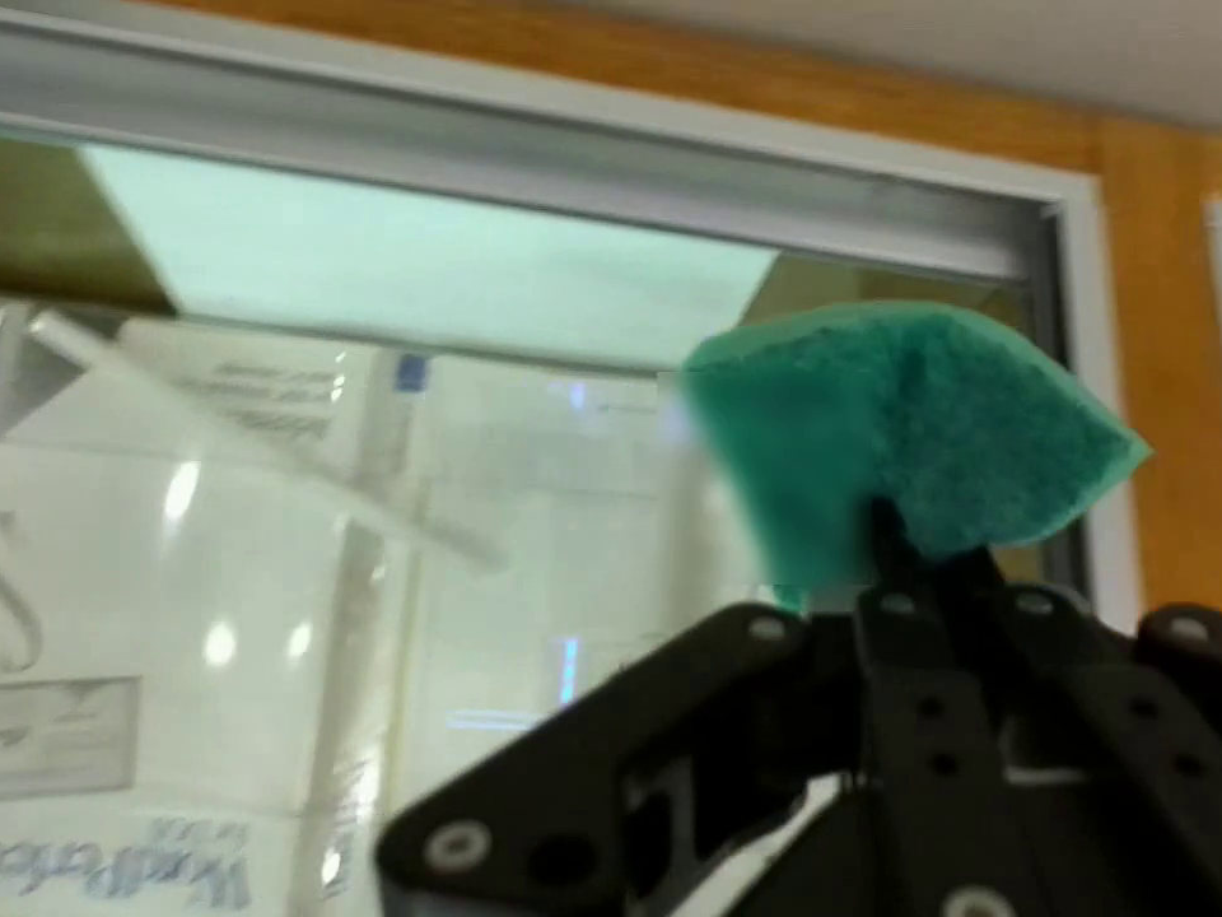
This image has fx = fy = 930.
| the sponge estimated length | 6.0cm |
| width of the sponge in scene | 4.3cm |
